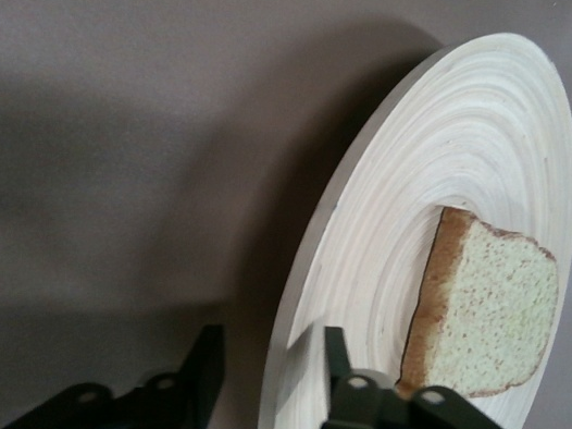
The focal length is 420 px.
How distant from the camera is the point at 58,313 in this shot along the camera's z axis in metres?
0.13

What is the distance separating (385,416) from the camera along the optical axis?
0.353 feet

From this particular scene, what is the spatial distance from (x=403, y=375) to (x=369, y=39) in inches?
7.32

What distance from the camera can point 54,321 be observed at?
131 mm

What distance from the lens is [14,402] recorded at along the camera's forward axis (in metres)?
0.13

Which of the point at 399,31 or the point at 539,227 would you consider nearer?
the point at 399,31

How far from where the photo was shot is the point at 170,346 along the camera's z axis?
0.16 m

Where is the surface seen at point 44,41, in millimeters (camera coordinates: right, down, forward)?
(-66, -47, 115)

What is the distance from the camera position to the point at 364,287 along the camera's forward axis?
20.4cm

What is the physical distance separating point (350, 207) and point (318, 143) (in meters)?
0.04

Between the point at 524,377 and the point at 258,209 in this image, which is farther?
the point at 524,377

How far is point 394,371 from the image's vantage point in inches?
9.61

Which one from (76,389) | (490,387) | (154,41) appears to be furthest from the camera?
(490,387)

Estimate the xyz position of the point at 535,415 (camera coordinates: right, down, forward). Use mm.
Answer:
(307, 247, 509)

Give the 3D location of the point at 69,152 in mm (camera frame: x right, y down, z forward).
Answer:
(-63, -18, 124)

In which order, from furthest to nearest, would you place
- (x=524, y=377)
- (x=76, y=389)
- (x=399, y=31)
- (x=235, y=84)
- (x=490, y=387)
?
1. (x=524, y=377)
2. (x=490, y=387)
3. (x=399, y=31)
4. (x=235, y=84)
5. (x=76, y=389)

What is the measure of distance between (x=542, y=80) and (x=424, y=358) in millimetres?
176

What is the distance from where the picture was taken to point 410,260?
0.23m

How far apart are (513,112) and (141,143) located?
21.6 centimetres

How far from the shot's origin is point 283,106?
0.562 ft

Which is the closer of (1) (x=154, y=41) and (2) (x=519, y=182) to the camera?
(1) (x=154, y=41)

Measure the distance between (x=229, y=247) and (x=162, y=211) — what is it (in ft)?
0.11

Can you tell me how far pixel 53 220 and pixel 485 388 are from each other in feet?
0.90
